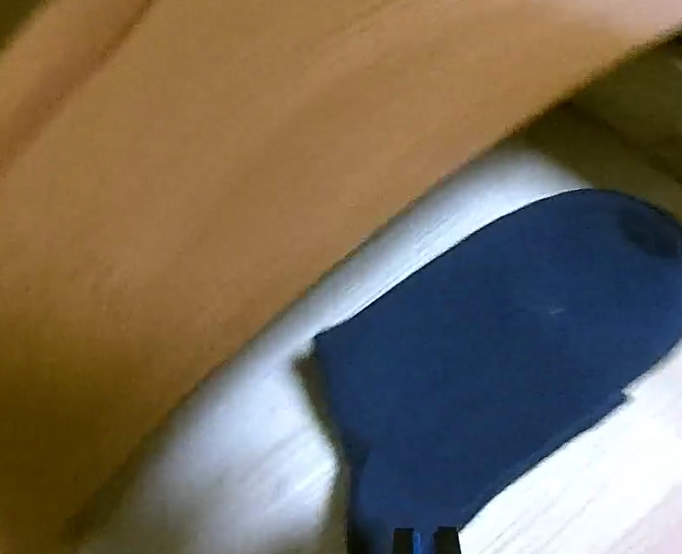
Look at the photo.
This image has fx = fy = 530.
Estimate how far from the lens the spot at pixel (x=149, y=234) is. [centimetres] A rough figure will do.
Roughly 12 cm from the viewpoint.
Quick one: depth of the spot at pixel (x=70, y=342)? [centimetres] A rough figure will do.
Estimated at 12 cm.
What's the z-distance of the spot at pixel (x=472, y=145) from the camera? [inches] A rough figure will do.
Around 6 in.
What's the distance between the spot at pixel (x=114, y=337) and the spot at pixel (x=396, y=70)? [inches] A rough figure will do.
approx 4 in
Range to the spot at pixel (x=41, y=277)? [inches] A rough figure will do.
Maybe 4 in.
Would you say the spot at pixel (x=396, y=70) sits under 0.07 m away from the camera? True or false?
False.
